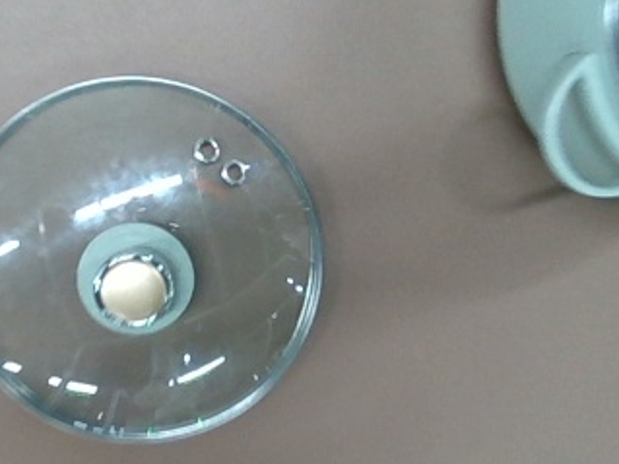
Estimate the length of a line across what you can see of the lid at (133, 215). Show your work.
True size ≈ 23.6 cm
Edges: (133, 78), (133, 439)
Size in the image = 439 - 78 = 361 px
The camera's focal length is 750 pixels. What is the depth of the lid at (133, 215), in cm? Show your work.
Distance from the camera = focal length · true size / size in the image = 750 · 23.6 / 361 = 49.0 cm
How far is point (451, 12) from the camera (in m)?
0.451
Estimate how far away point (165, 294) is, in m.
0.441
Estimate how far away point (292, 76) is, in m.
0.456
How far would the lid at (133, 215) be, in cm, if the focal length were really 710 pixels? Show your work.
Distance from the camera = focal length · true size / size in the image = 710 · 23.6 / 361 = 46.4 cm
